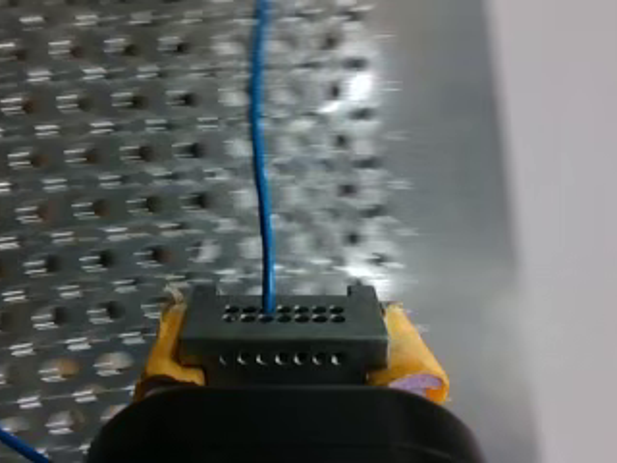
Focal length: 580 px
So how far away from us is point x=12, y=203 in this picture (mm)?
210
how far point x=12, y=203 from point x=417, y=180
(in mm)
158
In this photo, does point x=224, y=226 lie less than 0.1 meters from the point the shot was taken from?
no
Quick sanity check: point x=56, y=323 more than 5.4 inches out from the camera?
yes
